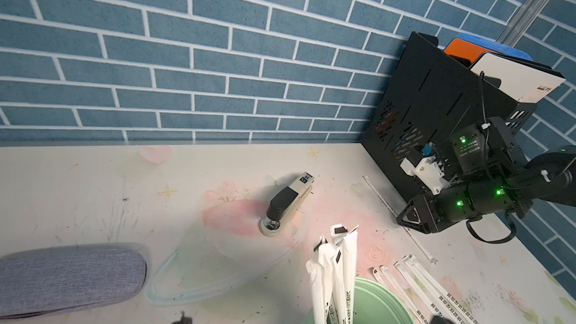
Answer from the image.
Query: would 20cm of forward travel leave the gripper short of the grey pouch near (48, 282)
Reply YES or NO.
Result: NO.
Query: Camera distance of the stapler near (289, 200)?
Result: 42cm.
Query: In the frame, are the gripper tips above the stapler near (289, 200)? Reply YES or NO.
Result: NO.
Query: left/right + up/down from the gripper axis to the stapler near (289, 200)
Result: Left: 3cm, then down: 13cm.
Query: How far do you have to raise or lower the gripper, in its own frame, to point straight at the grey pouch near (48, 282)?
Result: Down: 12cm.
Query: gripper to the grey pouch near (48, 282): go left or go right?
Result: Left.
